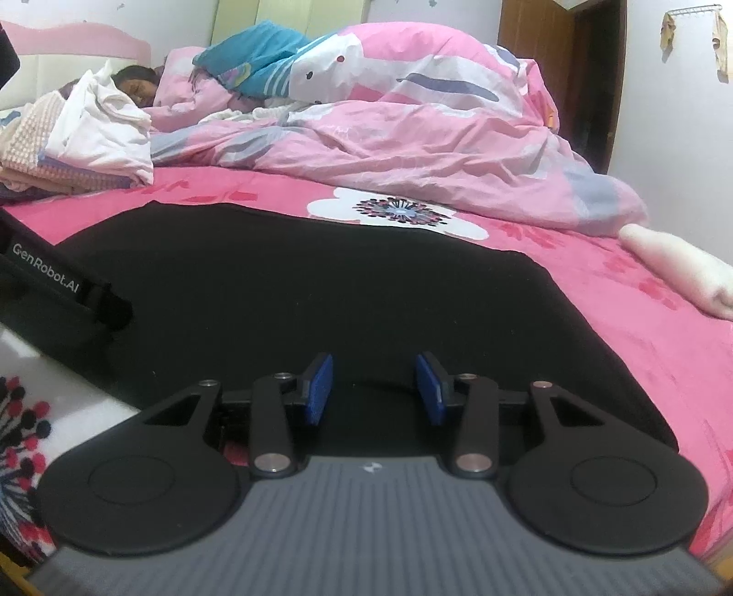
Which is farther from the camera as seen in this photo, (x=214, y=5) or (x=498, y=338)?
(x=214, y=5)

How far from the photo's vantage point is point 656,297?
0.334 metres

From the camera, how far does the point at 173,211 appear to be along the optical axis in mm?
343

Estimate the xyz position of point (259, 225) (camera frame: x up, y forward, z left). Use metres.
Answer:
(0.055, 0.327, 0.114)

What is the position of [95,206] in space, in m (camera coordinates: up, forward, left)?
(0.105, 0.360, 0.396)

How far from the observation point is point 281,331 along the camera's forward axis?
0.535 ft

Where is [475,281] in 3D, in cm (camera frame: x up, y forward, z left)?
(-0.1, 26.3, -8.0)

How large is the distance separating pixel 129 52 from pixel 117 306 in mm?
1721

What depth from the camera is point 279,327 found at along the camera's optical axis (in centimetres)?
16.7

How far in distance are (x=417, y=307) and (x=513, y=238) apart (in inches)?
12.16

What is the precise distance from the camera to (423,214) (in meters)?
0.484

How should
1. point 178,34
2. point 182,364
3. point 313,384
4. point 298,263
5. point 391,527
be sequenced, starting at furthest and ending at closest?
point 178,34, point 298,263, point 182,364, point 313,384, point 391,527

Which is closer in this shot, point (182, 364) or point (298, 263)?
point (182, 364)

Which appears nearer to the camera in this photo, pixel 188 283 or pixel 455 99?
pixel 188 283

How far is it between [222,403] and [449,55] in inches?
36.49

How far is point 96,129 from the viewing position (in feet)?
1.354

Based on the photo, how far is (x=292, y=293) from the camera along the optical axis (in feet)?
0.645

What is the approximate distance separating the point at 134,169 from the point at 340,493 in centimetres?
63.0

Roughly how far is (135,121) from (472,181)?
668 mm

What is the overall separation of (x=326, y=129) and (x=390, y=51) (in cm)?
33.1

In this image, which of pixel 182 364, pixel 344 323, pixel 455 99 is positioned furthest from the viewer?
pixel 455 99

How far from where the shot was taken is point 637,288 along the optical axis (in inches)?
13.85

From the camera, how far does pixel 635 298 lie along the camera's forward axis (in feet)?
1.048
